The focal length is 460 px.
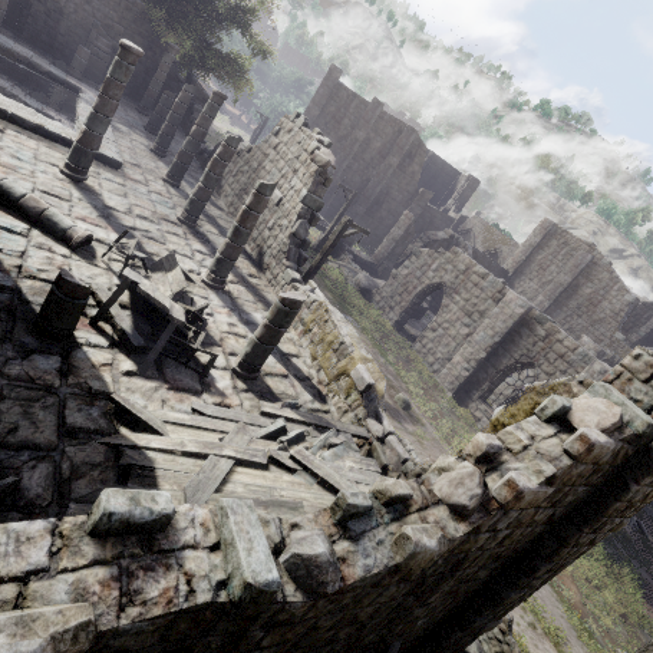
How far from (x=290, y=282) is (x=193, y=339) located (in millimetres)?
4833

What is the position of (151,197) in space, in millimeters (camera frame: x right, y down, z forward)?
(-5827, -4370, 15411)

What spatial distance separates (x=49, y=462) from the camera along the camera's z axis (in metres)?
6.17

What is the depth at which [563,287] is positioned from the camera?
129 feet

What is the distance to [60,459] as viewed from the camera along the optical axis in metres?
6.30

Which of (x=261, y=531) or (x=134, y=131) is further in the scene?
(x=134, y=131)

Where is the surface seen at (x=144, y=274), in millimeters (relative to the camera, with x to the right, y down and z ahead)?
(-4395, -1290, 11296)

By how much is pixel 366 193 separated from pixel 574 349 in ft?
106

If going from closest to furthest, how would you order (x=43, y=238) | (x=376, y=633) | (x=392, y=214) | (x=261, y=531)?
(x=261, y=531)
(x=376, y=633)
(x=43, y=238)
(x=392, y=214)

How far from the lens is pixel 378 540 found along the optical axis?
4908 mm

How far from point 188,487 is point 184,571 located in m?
2.93

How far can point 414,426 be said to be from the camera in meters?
17.5

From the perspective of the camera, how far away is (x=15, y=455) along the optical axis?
5985 millimetres

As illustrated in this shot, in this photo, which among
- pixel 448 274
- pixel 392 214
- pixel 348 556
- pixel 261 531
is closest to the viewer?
pixel 261 531

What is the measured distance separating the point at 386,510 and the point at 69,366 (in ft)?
18.3

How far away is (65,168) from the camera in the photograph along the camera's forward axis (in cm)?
1290

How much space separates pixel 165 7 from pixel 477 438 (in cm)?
2998

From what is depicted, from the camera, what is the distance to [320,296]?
546 inches

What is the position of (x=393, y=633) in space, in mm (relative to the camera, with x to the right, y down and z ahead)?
(959, 4248, 6638)

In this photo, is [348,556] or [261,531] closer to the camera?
[261,531]

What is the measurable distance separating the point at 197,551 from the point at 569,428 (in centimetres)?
456

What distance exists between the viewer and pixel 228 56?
3093 centimetres

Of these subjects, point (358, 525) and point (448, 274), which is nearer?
point (358, 525)
